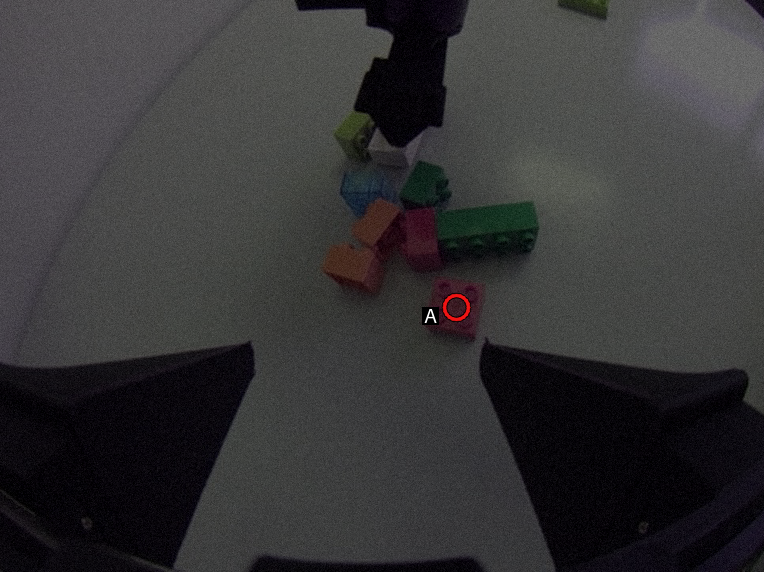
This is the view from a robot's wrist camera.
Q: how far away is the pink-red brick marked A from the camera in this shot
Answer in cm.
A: 20.9 cm.
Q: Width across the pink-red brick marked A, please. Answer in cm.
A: 3.2 cm.
